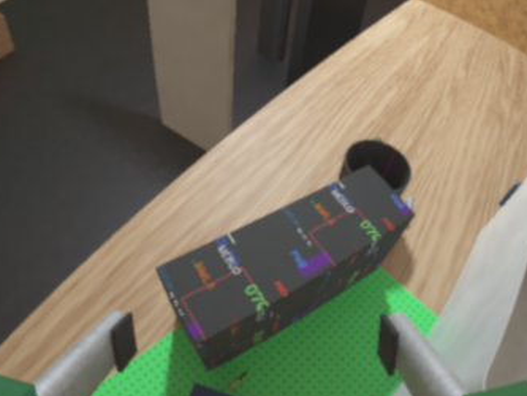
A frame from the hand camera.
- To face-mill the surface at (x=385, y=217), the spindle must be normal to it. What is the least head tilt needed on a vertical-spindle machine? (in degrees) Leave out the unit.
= 0
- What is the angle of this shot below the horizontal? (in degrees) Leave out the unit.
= 53
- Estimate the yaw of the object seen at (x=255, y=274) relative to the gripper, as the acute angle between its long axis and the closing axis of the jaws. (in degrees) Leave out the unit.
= 33
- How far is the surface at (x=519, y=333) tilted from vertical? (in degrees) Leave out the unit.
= 90
